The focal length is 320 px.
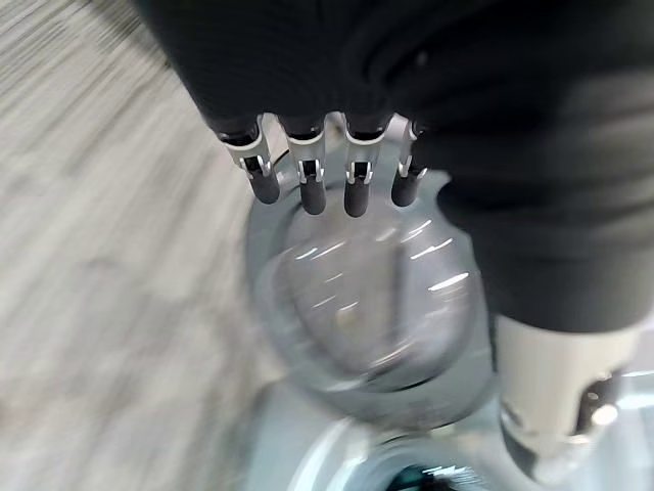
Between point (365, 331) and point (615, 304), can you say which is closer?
point (615, 304)

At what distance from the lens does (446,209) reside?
77mm

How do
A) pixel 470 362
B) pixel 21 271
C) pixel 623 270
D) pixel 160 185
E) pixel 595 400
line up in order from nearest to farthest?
1. pixel 623 270
2. pixel 595 400
3. pixel 470 362
4. pixel 21 271
5. pixel 160 185

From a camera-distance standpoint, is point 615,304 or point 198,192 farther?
point 198,192

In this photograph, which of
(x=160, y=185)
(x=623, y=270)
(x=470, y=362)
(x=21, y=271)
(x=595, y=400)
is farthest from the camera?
(x=160, y=185)

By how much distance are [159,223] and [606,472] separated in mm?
797

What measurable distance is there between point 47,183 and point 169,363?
1.250 feet

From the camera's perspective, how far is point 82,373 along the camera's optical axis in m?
0.52

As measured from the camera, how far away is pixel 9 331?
47.2 cm

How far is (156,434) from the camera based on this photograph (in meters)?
0.57

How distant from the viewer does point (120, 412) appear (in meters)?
0.54

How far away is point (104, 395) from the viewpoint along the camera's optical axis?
1.748 feet

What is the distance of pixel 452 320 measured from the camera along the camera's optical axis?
38.4 cm

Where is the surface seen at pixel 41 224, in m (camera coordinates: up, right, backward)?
(0.067, -0.488, -0.533)

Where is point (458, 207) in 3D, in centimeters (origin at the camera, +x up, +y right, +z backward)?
(1.3, 2.9, -7.4)

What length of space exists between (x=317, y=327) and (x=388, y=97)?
1.405 ft

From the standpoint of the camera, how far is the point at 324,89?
64mm

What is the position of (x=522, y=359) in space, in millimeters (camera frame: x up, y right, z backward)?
(-39, 78, -132)

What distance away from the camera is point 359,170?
165 millimetres

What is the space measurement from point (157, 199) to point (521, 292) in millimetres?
751

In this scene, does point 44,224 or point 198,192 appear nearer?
point 44,224

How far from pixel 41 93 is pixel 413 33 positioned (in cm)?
80.5

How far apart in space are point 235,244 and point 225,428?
0.40 metres
